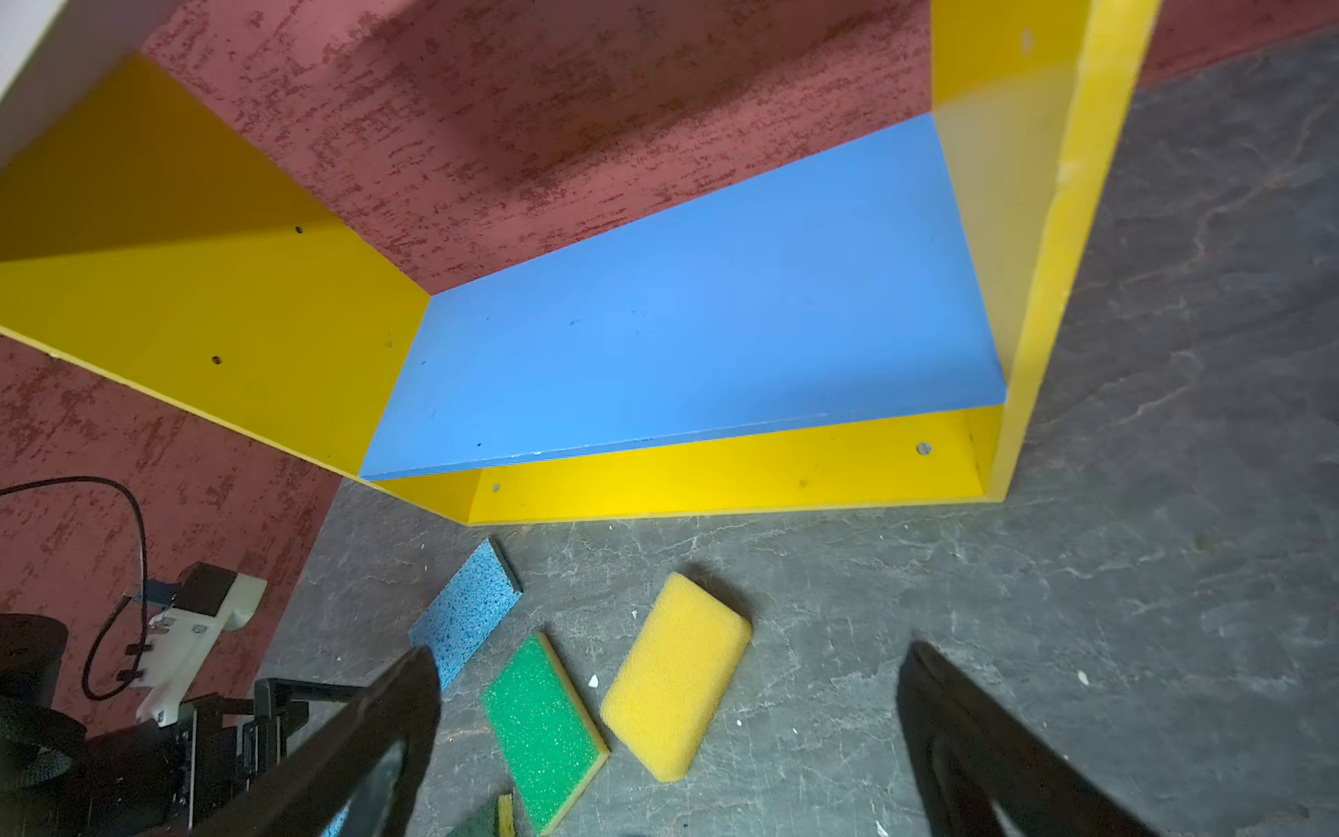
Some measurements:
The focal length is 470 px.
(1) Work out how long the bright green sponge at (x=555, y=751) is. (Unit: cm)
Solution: Around 11.2 cm
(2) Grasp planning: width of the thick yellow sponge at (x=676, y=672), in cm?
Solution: Around 7.3 cm
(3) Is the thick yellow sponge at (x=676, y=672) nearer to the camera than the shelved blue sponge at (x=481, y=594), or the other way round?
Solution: The thick yellow sponge
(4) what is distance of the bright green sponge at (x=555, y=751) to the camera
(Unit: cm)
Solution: Around 35.5 cm
